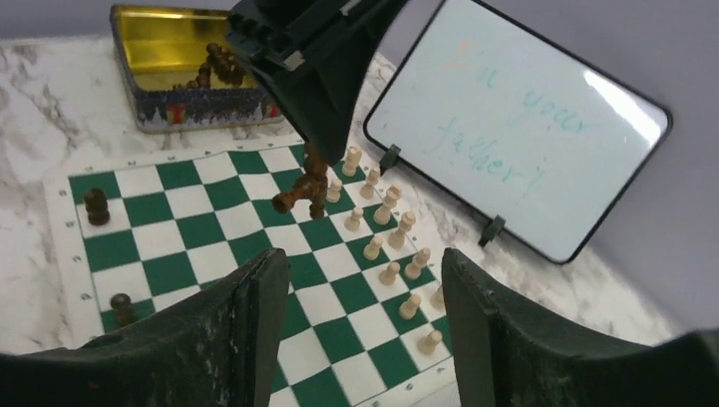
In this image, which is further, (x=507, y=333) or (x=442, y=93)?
(x=442, y=93)

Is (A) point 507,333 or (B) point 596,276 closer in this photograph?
(A) point 507,333

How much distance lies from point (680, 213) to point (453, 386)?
34.1cm

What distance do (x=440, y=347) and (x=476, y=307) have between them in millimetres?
334

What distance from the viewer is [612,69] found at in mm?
488

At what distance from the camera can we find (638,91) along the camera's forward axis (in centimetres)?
46.0

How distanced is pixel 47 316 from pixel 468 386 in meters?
0.346

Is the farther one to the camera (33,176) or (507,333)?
(33,176)

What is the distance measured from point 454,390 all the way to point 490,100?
12.63 inches

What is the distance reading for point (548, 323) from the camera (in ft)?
0.263

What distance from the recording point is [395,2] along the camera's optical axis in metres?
0.239

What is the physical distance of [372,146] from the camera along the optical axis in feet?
1.879

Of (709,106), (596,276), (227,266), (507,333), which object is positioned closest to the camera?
(507,333)

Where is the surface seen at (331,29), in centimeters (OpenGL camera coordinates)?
(-1.4, 8.9, -22.1)

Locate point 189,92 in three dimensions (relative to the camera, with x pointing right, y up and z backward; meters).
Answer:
(-0.176, 0.116, -0.456)

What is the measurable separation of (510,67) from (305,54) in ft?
1.154

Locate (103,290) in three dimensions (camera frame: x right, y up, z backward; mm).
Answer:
(-204, -70, -351)

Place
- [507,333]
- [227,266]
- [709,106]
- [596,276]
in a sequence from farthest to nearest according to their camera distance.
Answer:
[596,276]
[709,106]
[227,266]
[507,333]

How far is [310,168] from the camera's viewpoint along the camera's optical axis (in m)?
0.292

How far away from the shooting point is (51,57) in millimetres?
510

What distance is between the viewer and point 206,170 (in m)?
0.462

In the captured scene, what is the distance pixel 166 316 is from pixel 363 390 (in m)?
0.300

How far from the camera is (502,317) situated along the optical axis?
8.4cm
